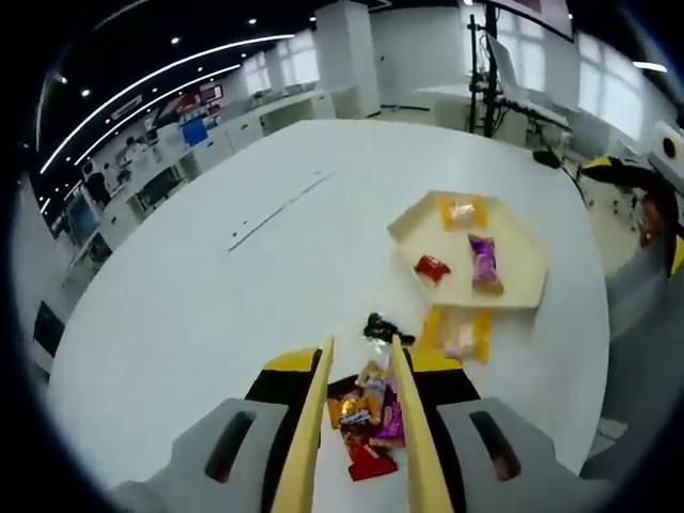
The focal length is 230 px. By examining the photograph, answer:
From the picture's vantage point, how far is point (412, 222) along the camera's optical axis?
0.302m

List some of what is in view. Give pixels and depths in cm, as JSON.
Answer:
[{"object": "yellow packet", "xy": [461, 333], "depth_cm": 18.3}, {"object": "small black packet", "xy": [379, 324], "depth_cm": 21.6}, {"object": "red packet", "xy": [432, 267], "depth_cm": 24.0}, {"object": "cream hexagonal tray", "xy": [513, 294], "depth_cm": 21.4}, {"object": "white table", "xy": [215, 299], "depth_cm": 27.1}, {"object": "purple packet", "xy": [483, 260], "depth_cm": 23.1}]

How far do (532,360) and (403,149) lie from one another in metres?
0.543

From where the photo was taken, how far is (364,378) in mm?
177

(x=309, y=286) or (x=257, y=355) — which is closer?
(x=257, y=355)

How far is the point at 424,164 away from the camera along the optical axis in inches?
18.37

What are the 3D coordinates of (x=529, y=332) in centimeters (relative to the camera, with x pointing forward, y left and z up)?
(18.2, -18.6, -8.6)

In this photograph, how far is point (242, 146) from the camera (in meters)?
1.903

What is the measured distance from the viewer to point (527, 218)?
1.004 ft

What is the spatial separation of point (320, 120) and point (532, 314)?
3.640 feet

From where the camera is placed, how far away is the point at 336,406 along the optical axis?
0.151 meters

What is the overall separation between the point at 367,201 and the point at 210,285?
0.294 meters

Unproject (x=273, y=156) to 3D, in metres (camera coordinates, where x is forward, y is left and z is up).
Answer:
(0.646, 0.276, 0.313)

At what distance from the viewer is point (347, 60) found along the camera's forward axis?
2947 mm

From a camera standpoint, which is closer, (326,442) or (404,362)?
(404,362)

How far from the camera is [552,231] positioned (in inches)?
10.90

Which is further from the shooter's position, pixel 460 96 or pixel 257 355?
pixel 460 96

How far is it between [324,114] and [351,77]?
1.453m
